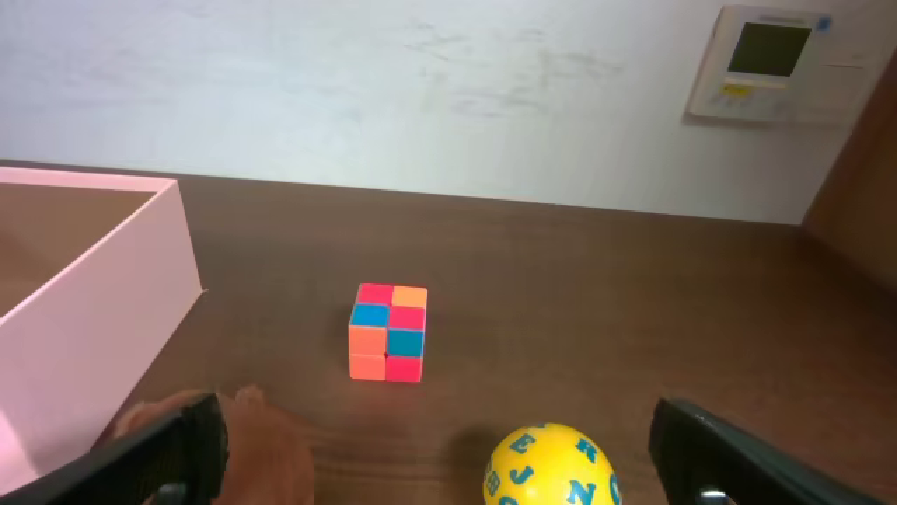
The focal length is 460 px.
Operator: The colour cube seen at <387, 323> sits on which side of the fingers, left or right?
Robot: left
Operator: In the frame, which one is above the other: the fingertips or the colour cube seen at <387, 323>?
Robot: the colour cube seen at <387, 323>
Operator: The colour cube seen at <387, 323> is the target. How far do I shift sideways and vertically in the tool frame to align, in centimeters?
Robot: left: 4.0 centimeters / down: 10.1 centimeters
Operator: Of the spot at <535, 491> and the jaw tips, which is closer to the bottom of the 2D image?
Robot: the spot at <535, 491>
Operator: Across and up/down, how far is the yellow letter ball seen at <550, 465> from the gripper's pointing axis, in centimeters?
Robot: right: 4.8 centimeters / down: 10.4 centimeters
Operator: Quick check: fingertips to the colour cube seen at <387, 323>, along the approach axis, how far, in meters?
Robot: 0.187 meters
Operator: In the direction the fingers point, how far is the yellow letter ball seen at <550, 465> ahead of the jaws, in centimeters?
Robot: 7.6 centimeters
